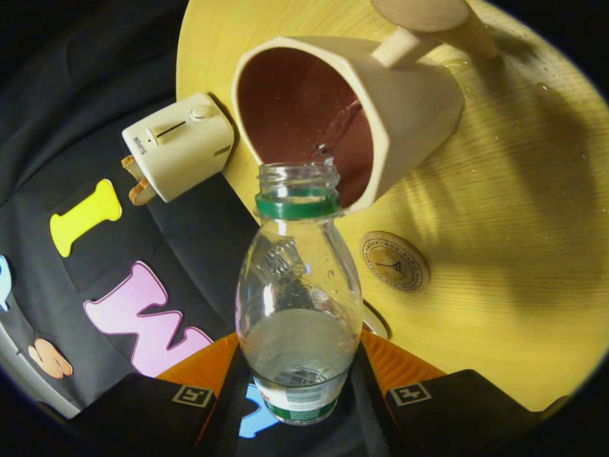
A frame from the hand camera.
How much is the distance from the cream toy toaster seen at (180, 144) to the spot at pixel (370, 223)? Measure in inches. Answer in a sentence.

They're about 11.5 in apart.

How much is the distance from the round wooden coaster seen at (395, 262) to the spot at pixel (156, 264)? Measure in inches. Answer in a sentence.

They're about 23.6 in apart.

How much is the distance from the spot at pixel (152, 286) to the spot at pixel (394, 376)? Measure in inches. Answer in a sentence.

They're about 26.0 in apart.

